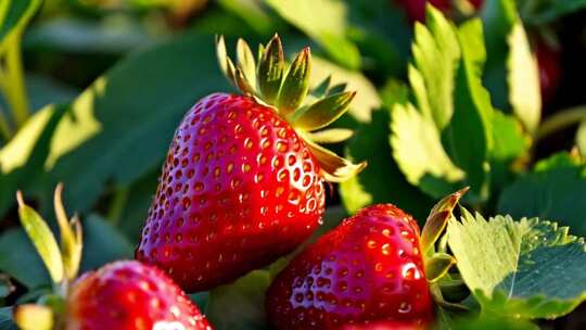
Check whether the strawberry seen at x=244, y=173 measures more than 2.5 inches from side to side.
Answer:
nope
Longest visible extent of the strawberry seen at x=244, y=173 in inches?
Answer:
1.9
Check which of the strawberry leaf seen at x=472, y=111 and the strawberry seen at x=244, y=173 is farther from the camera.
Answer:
strawberry leaf
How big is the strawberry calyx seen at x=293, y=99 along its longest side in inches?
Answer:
1.4
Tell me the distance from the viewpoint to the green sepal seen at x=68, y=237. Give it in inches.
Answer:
9.0
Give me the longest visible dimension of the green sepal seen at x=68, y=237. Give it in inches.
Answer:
0.6
